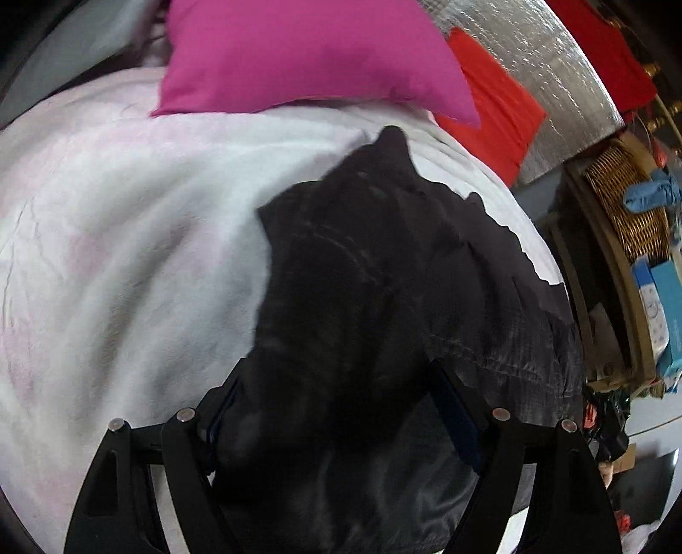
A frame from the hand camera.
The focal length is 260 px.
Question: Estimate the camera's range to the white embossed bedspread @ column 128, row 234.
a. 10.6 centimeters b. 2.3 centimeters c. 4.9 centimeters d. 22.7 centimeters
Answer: a

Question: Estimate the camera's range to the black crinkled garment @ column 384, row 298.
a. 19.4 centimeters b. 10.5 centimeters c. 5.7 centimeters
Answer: b

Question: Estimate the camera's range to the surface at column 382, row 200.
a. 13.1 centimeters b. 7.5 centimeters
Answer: a

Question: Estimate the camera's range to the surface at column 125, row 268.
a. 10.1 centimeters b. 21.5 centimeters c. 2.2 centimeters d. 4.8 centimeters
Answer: a

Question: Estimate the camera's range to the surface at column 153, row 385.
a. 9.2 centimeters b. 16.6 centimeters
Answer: a

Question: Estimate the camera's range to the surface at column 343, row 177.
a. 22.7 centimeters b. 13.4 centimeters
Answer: b

